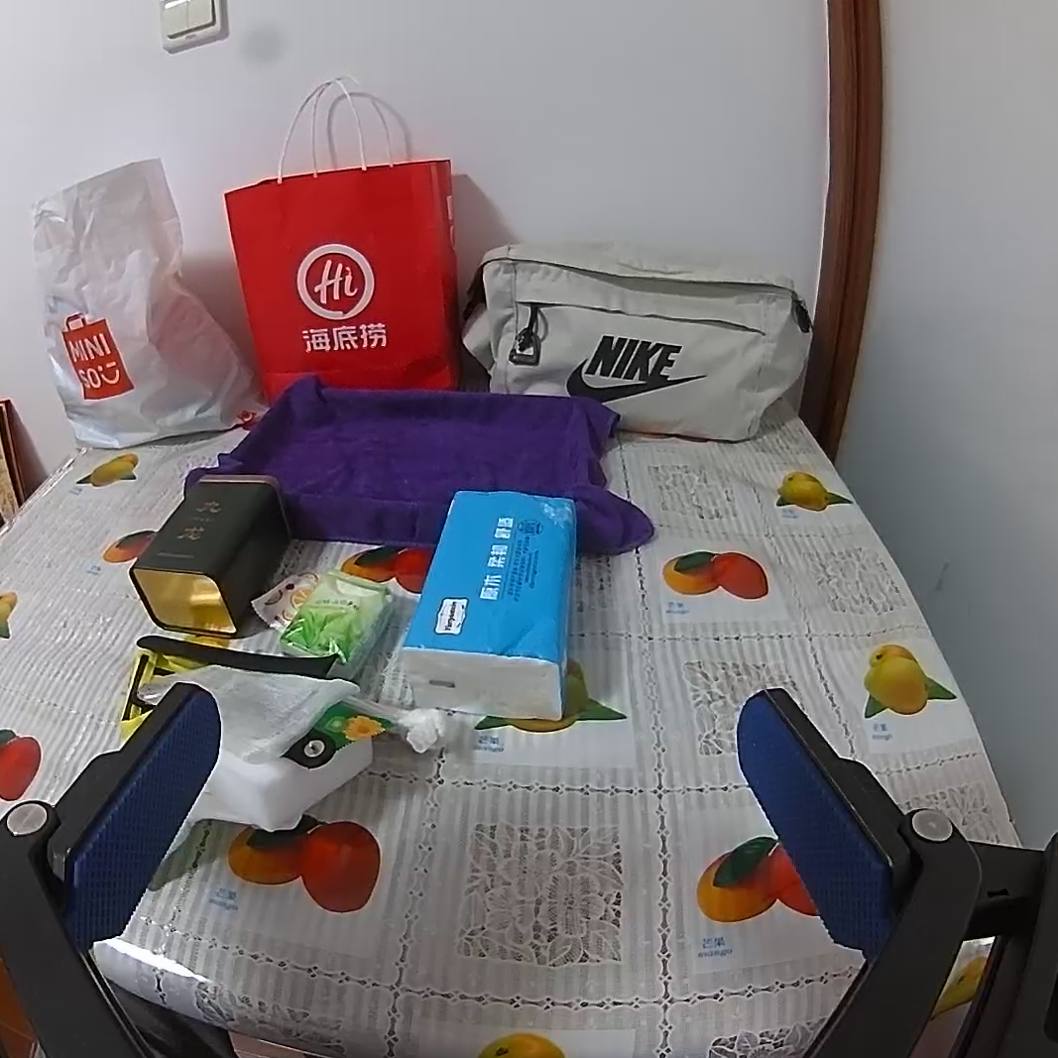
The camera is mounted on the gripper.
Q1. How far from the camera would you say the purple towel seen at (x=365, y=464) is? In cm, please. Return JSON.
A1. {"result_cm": 58.7}

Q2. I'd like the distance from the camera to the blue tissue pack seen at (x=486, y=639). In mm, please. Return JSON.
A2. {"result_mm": 330}

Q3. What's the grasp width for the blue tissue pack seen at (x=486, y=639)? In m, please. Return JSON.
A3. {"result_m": 0.088}

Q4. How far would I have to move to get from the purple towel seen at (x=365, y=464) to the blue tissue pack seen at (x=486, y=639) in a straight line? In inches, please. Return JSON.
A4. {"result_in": 12.0}

